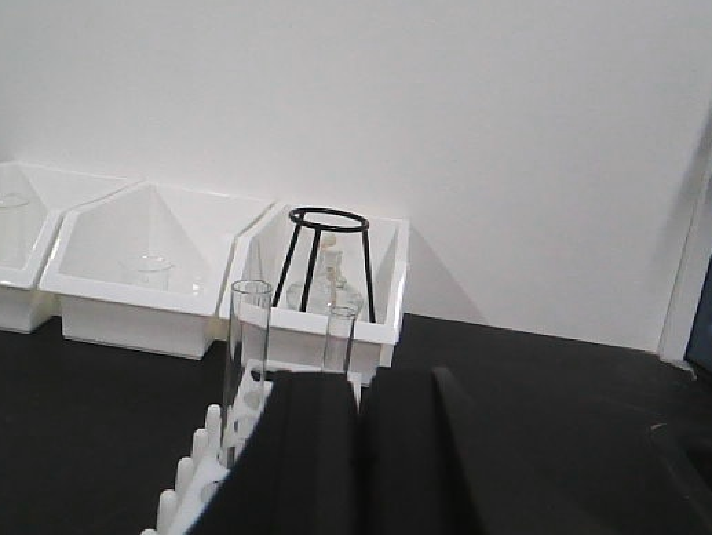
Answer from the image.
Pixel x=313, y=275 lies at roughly 64 cm from the camera.
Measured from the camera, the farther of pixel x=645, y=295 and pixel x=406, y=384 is pixel x=645, y=295.
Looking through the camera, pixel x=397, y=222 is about 78 cm away.
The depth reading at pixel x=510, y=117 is 74 cm.
